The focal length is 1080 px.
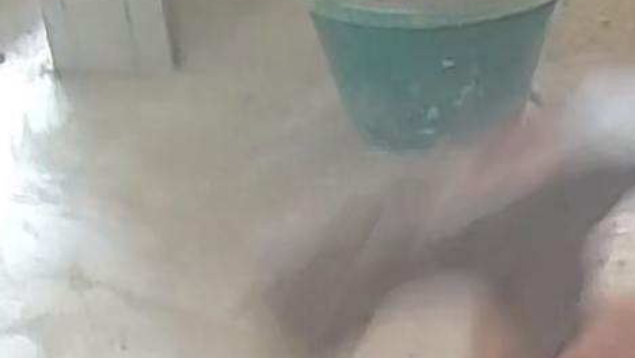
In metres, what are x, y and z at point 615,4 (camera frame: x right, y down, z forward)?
(0.347, -0.204, 1.275)

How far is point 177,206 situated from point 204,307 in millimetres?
146

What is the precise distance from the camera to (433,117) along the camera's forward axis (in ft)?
3.305

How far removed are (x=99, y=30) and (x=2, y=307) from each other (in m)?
0.368

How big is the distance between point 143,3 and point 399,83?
286mm

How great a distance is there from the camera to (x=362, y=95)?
99.6cm

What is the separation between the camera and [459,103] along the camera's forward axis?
1000mm

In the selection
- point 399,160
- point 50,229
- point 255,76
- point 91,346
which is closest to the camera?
point 91,346

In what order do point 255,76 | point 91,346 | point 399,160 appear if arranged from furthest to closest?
point 255,76, point 399,160, point 91,346

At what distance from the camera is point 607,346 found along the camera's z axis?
11.31 inches

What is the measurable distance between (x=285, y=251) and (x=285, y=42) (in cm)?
37.7

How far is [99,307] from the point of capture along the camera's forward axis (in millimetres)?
853

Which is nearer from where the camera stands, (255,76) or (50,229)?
(50,229)

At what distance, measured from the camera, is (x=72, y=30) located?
112.0 cm

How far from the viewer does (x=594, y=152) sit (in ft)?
3.380

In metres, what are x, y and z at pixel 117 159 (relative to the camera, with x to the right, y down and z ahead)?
(-0.192, -0.019, 1.031)

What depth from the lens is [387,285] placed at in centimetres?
24.1

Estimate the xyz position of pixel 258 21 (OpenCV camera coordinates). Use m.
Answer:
(-0.069, -0.186, 1.266)

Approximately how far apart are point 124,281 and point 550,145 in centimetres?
42.5

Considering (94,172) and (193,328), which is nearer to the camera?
(193,328)

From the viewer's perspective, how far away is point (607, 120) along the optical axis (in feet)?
3.421

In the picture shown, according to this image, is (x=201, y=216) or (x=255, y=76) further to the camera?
(x=255, y=76)

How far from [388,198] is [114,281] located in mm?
284
